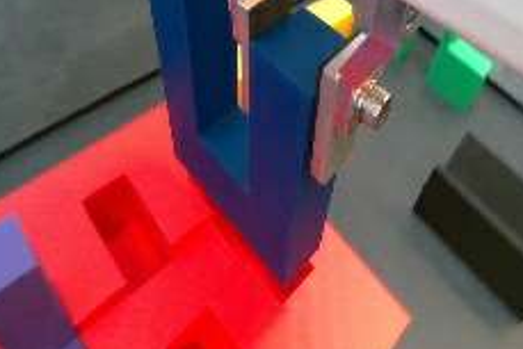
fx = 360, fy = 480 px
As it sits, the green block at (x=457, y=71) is 46 millimetres tall.
